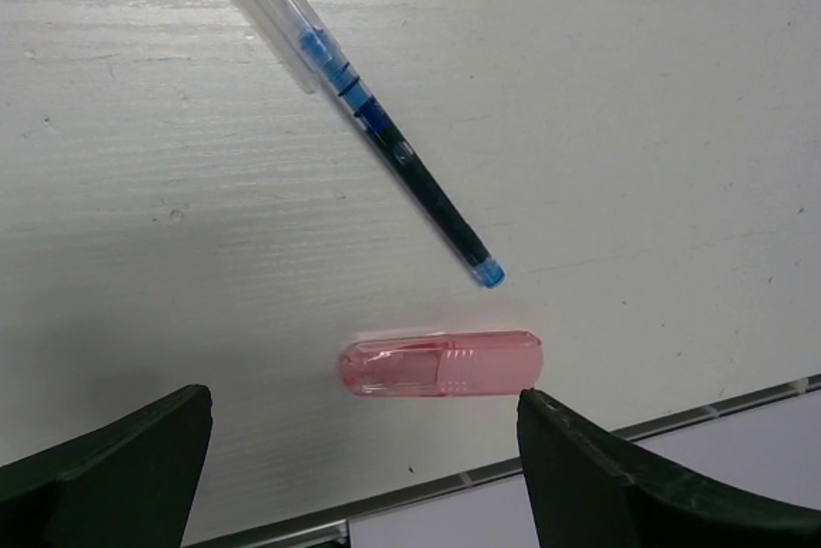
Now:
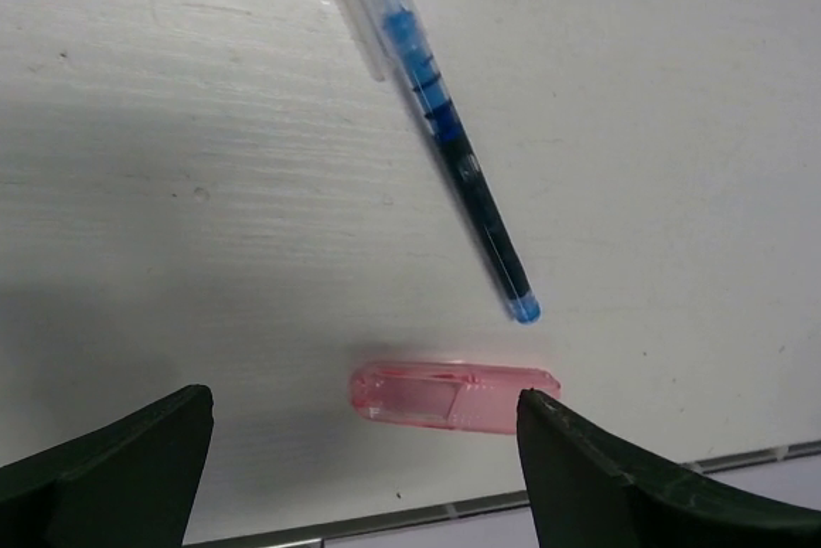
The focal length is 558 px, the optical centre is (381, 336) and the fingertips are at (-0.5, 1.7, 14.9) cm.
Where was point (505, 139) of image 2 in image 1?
[436, 124]
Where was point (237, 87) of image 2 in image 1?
[190, 120]
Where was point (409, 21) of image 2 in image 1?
[321, 38]
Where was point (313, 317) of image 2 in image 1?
[294, 309]
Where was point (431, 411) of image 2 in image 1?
[420, 381]
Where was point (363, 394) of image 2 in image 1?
[352, 372]
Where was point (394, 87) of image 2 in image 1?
[323, 96]
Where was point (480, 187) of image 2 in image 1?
[418, 168]
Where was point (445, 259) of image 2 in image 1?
[404, 240]
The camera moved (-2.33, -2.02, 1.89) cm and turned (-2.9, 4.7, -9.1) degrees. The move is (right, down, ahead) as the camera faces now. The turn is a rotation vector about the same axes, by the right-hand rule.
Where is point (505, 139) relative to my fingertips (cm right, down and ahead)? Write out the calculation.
Same point in image 1: (436, 124)
Lens distortion: small
Corrected for the turn = (436, 124) rotated by (2.9, -4.7, 9.1) degrees = (426, 101)
Parallax in x = 426 - 505 = -79 px
Pixels from centre = 426 - 381 = 45 px
Depth = (focal length × move right - pixels from centre × move ahead) / parallax = (558 × (-2.33) - 45 × 1.89) / (-79) = (-1300.14 - 85.05) / (-79) = -1385.19 / (-79) = 17.5 cm
Right of the camera = (x - centre x) × depth / focal length = (505 - 381) × 17.5 / 558 = 3.9 cm
Down from the camera = (y - centre y) × depth / focal length = (139 - 336) × 17.5 / 558 = -6.2 cm
From the fingertips = (right, down, depth) - fingertips = (3.9, -6.2, 17.5) - (-0.5, 1.7, 14.9) = (4.4, -7.9, 2.6) cm
Between the fingers? no
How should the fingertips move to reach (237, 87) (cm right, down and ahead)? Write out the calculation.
Same point in image 1: (190, 120)
Lens distortion: small
Corrected for the turn = (190, 120) rotated by (2.9, -4.7, 9.1) degrees = (174, 47)
Parallax in x = 174 - 237 = -63 px
Pixels from centre = 174 - 381 = -207 px
Depth = (focal length × move right - pixels from centre × move ahead) / parallax = (558 × (-2.33) - (-207) × 1.89) / (-63) = (-1300.14 - (-391.23)) / (-63) = -908.91 / (-63) = 14.4 cm
Right of the camera = (x - centre x) × depth / focal length = (237 - 381) × 14.4 / 558 = -3.7 cm
Down from the camera = (y - centre y) × depth / focal length = (87 - 336) × 14.4 / 558 = -6.4 cm
From the fingertips = (right, down, depth) - fingertips = (-3.7, -6.4, 14.4) - (-0.5, 1.7, 14.9) = (-3.2, -8.1, -0.5) cm
Between the fingers? no
